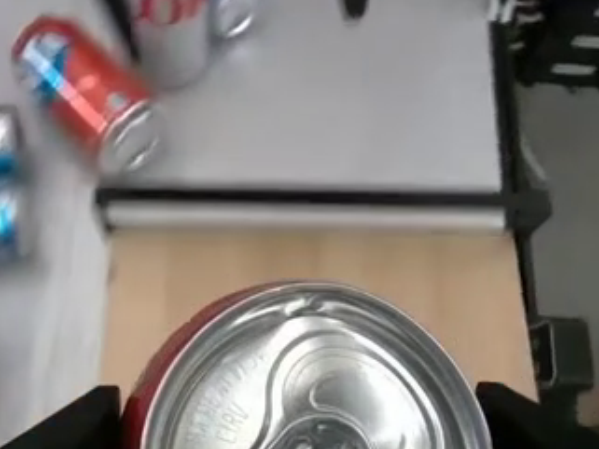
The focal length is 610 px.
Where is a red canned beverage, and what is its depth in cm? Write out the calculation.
Position in the image: (94, 95)
Edge pixels: (29, 24), (150, 159)
Span in pixels = √((150 − 29)² + (159 − 24)²) = 181 px
True span ≈ 13.2 cm
Distance = focal length × true span / span in pixels = 610 × 13.2 / 181 = 44.5 cm
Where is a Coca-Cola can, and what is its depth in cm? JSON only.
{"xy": [168, 45], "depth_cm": 46.0}
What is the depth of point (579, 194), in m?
1.405
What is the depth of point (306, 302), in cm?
9.0
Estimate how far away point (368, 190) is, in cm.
26.5
